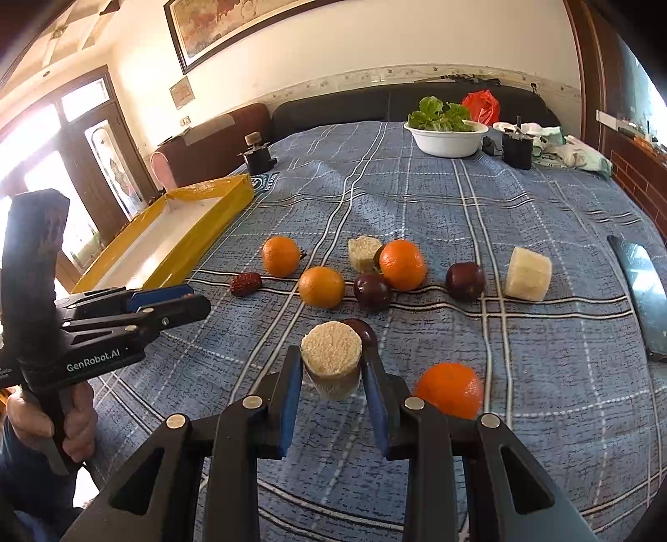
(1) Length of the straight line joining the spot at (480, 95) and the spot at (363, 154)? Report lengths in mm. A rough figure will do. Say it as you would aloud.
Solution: Eight hundred sixty-one millimetres.
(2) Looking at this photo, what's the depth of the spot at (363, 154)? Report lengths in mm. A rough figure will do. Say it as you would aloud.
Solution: Four hundred forty-five millimetres.
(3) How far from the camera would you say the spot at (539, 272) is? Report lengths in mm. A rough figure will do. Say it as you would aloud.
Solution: One hundred thirty-four millimetres.
